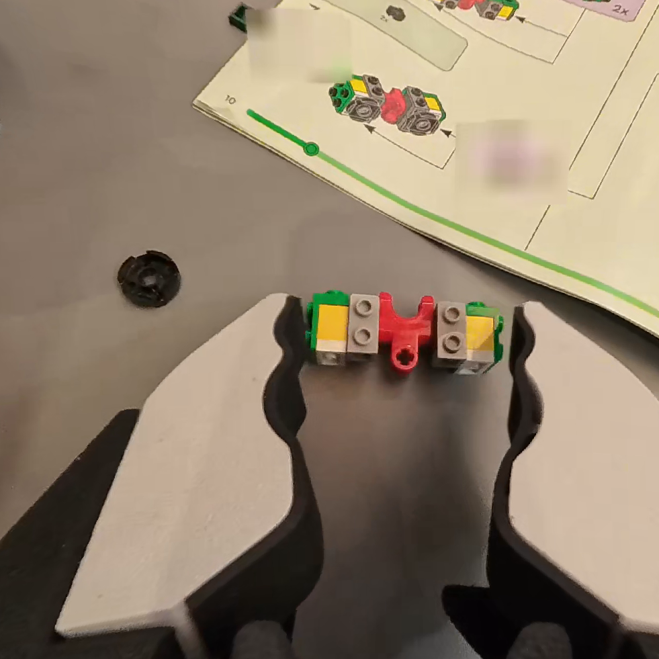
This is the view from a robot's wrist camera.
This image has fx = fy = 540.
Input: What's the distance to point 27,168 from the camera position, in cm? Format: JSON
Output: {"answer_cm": 17.8}
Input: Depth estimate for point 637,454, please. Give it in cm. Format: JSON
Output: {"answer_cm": 7.6}
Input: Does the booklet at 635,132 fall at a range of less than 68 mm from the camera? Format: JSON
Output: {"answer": false}
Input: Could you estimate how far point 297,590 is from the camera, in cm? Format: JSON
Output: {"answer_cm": 7.4}
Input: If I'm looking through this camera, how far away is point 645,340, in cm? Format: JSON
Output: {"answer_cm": 15.8}
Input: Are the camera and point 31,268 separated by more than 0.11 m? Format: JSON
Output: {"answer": true}
